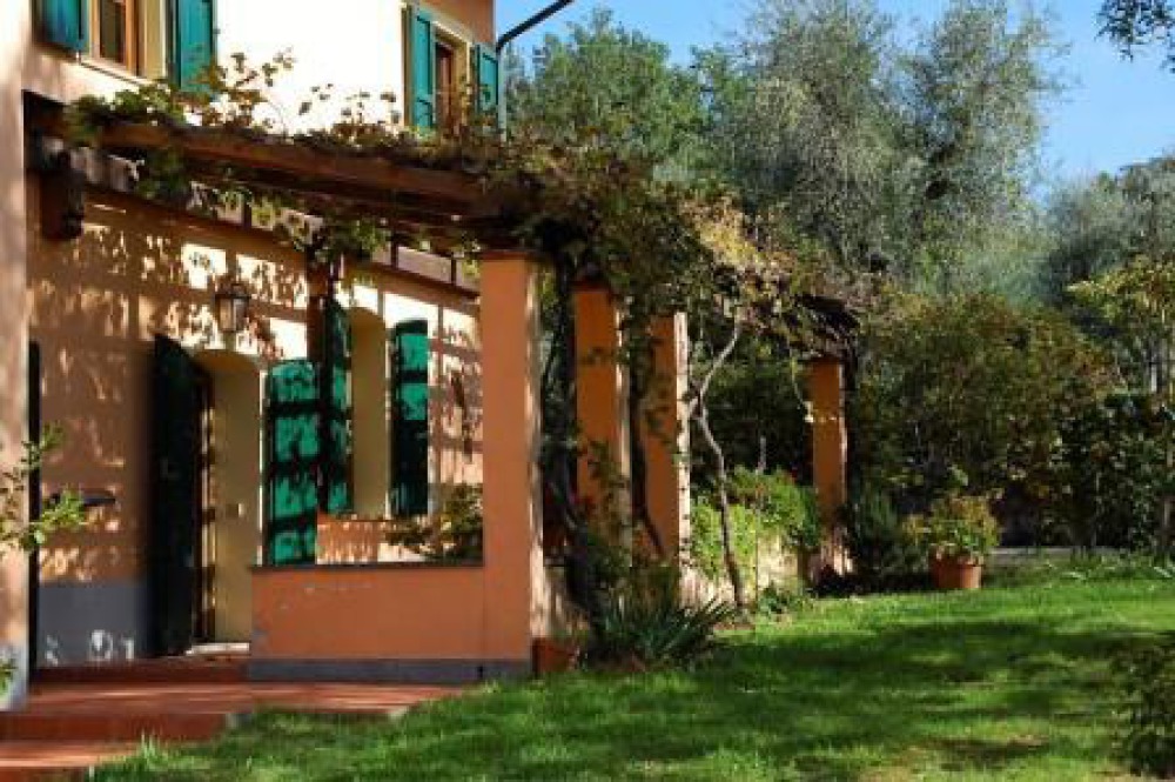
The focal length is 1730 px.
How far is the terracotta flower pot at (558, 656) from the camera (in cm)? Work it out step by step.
Edges: (531, 652), (579, 652)
Physical size ≈ 27.9 cm
Size in pixels = 579 − 531 = 48 px
Distance from the camera = focal length × physical size ÷ size in pixels = 1730 × 27.9 ÷ 48 = 1005.6 cm
